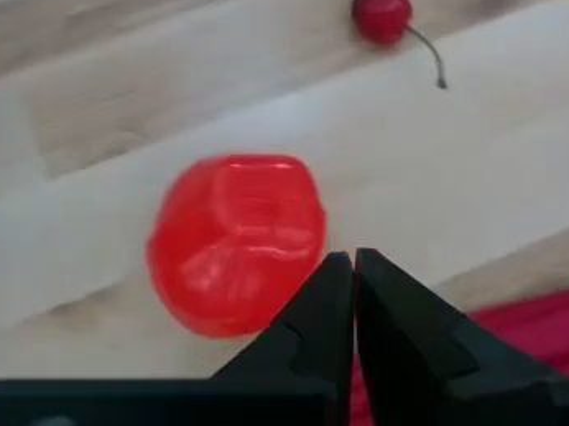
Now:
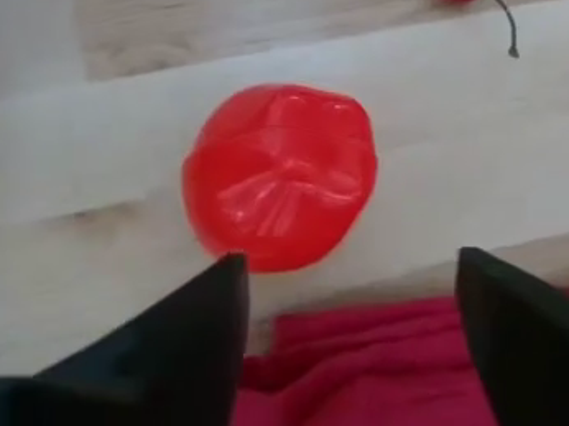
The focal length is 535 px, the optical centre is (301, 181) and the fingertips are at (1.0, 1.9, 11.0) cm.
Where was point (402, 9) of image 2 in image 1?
[335, 60]
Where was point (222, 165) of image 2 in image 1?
[179, 241]
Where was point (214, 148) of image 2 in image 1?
[170, 226]
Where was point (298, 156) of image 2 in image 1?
[246, 221]
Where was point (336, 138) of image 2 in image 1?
[279, 199]
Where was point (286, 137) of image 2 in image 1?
[232, 205]
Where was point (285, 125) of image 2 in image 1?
[229, 195]
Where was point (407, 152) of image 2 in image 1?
[363, 192]
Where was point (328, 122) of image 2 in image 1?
[269, 184]
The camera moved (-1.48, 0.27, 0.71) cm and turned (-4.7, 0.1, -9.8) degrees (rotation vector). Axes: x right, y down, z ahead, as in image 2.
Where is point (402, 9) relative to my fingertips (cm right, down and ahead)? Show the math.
In image 1: (335, 60)
Lens distortion: small
Without the rotation = (335, 60) rotated by (4.7, -0.1, 9.8) degrees = (359, 21)
Disparity in x = 359 - 402 = -43 px
Pixels from centre = 359 - 301 = 58 px
Depth = (focal length * move right - pixels from centre * move ahead) / disparity = (535 * (-1.48) - 58 * 0.71) / (-43) = (-791.8 - 41.18) / (-43) = -832.98 / (-43) = 19.4 cm
Right of the camera = (x - centre x) * depth / focal length = (402 - 301) * 19.4 / 535 = 3.7 cm
Down from the camera = (y - centre y) * depth / focal length = (9 - 181) * 19.4 / 535 = -6.2 cm
Offset = (right, down, depth) - fingertips = (3.7, -6.2, 19.4) - (1.0, 1.9, 11.0) = (2.7, -8.1, 8.4) cm
Between the fingers? no
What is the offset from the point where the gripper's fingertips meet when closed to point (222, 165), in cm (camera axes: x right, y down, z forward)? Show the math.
In image 1: (179, 241)
Lens distortion: small
Without the rotation = (179, 241) rotated by (4.7, -0.1, 9.8) degrees = (174, 176)
Disparity in x = 174 - 222 = -48 px
Pixels from centre = 174 - 301 = -127 px
Depth = (focal length * move right - pixels from centre * move ahead) / disparity = (535 * (-1.48) - (-127) * 0.71) / (-48) = (-791.8 - (-90.17)) / (-48) = -701.63 / (-48) = 14.6 cm
Right of the camera = (x - centre x) * depth / focal length = (222 - 301) * 14.6 / 535 = -2.2 cm
Down from the camera = (y - centre y) * depth / focal length = (165 - 181) * 14.6 / 535 = -0.4 cm
Offset = (right, down, depth) - fingertips = (-2.2, -0.4, 14.6) - (1.0, 1.9, 11.0) = (-3.2, -2.3, 3.6) cm
Between the fingers? no
